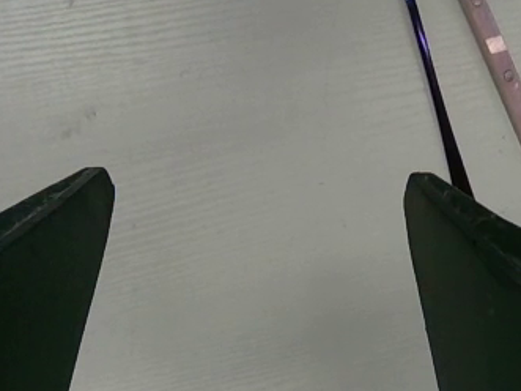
Compared with the jaws, the dark blue fork at (413, 10) is further to the right in the image.
The correct sideways move for the gripper to line up with the pink-handled fork at (476, 10) is to the right.
